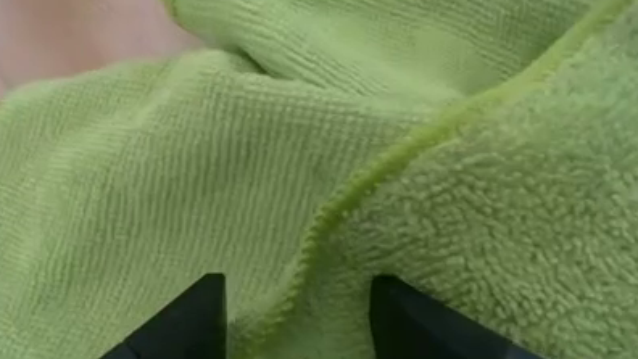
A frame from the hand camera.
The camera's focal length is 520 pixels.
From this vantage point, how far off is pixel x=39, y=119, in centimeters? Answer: Pixel x=39, y=119 sits about 14.3 centimeters away.
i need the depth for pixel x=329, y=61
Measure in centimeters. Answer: Roughly 13.3 centimeters from the viewpoint.
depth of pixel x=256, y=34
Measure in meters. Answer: Pixel x=256, y=34 sits about 0.134 meters away.
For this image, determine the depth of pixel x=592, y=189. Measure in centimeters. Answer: 11.4 centimeters.
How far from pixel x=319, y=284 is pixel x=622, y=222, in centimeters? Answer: Somewhere around 6.4 centimeters.
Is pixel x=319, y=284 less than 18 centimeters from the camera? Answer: yes
